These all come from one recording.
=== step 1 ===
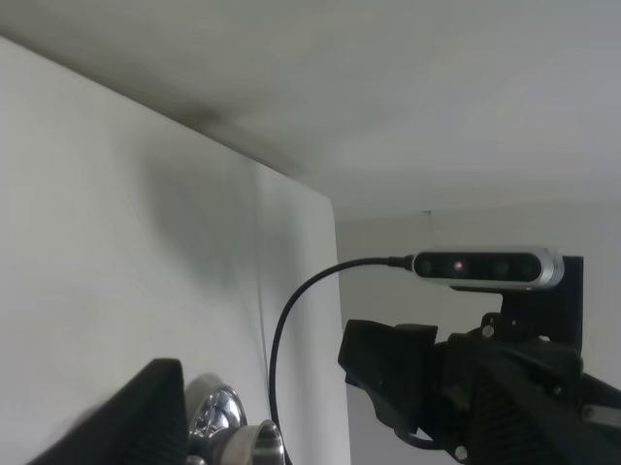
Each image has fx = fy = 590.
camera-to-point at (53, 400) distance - 20.3 cm
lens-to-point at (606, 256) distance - 78.3 cm
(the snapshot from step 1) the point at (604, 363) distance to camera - 77.4 cm
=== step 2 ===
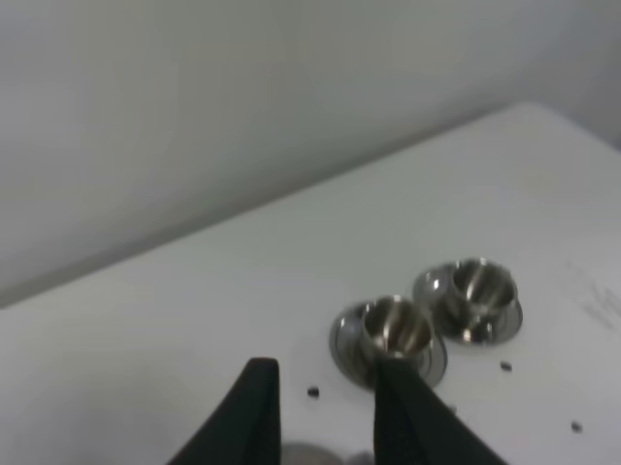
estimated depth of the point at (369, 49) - 60.6 cm
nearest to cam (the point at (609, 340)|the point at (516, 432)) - the point at (516, 432)
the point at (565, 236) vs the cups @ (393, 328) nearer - the cups @ (393, 328)
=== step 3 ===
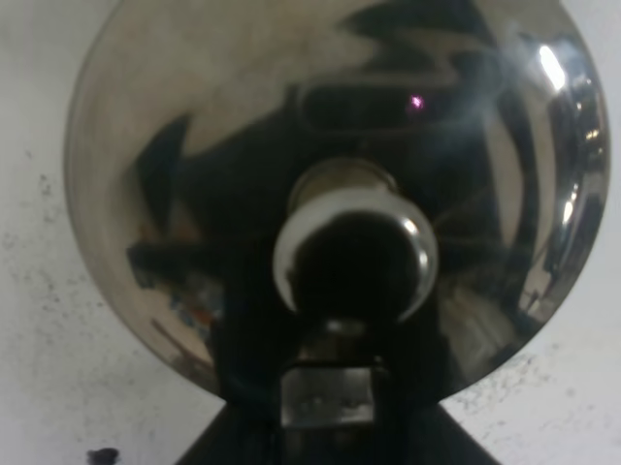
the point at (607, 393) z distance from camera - 18.7 cm
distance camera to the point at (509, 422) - 18.9 cm
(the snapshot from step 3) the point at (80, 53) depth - 16.1 cm
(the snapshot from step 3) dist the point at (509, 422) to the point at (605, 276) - 5.5 cm
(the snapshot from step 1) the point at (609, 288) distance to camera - 78.0 cm
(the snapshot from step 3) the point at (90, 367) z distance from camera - 18.5 cm
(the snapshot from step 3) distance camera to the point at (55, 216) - 17.3 cm
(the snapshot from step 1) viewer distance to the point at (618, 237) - 78.1 cm
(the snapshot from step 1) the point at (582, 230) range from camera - 79.3 cm
